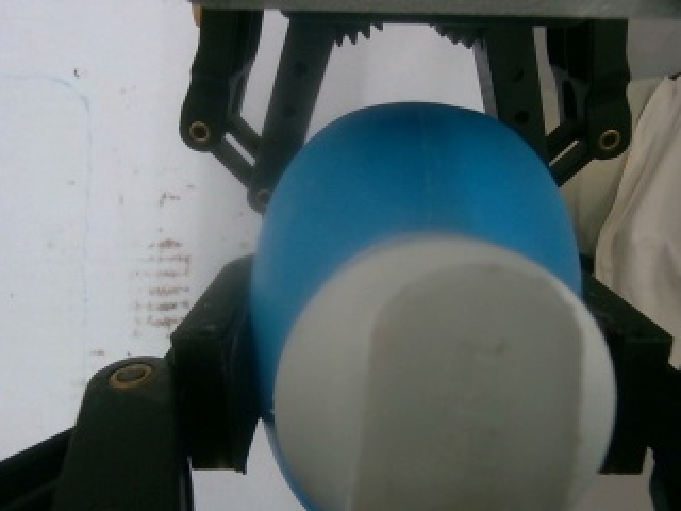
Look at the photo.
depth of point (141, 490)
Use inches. Around 2.0in.
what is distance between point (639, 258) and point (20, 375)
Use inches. Around 20.1in.
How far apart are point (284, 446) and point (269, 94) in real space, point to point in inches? Around 12.1in.
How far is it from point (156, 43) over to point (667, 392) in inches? Around 14.5in.
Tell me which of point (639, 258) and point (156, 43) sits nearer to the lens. Point (156, 43).
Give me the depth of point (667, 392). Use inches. Around 2.7in.
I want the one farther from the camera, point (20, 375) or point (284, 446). Point (20, 375).
